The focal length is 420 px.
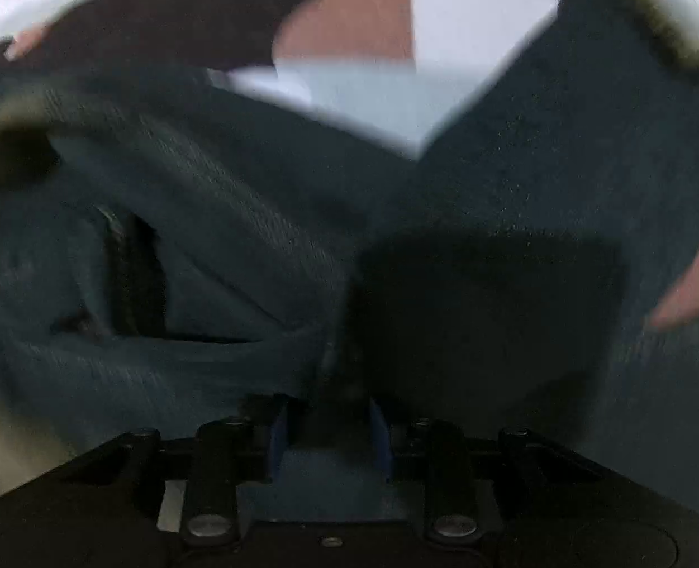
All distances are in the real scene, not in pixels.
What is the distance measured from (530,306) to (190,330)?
0.431ft

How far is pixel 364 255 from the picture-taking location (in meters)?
0.145

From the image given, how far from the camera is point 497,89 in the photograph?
154 millimetres

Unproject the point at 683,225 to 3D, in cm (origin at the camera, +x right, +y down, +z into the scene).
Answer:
(16.0, -3.1, 15.1)

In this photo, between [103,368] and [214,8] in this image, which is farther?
[214,8]

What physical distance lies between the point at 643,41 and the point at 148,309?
0.919 feet

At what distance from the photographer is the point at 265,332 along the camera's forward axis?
149 millimetres

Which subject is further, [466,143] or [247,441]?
[466,143]

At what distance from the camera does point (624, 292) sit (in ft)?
0.491

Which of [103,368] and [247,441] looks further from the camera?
[103,368]

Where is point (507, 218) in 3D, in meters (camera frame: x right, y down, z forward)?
(0.059, -0.025, 0.148)

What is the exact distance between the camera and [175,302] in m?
0.154

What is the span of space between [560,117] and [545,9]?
8.9cm

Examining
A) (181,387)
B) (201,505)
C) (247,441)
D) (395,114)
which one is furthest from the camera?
(395,114)

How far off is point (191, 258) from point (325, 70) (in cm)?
10.5

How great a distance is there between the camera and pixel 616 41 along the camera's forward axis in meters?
0.153

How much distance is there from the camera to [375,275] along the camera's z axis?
145 mm

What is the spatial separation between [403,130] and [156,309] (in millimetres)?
128

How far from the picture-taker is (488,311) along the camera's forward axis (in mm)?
148

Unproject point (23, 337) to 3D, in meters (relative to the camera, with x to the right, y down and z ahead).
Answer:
(-0.156, 0.023, 0.153)

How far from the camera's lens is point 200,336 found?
153mm

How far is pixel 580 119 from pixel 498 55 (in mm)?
55

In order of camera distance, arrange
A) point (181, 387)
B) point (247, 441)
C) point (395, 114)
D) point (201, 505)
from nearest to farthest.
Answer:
1. point (201, 505)
2. point (247, 441)
3. point (181, 387)
4. point (395, 114)
